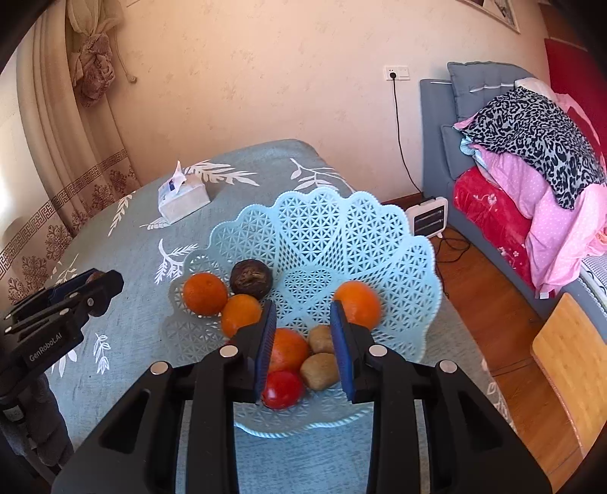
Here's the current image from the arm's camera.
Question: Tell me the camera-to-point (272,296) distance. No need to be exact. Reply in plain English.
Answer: Its depth is about 221 mm.

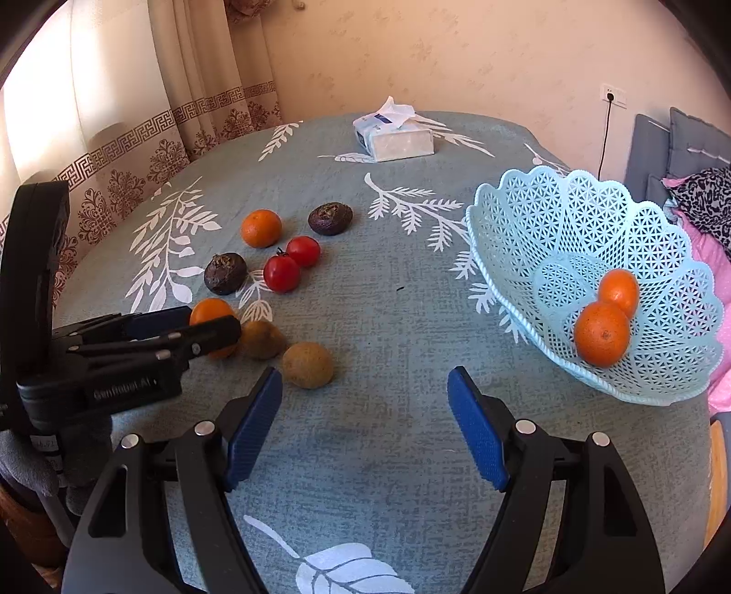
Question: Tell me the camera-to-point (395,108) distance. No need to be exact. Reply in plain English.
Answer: Its depth is about 363 mm.

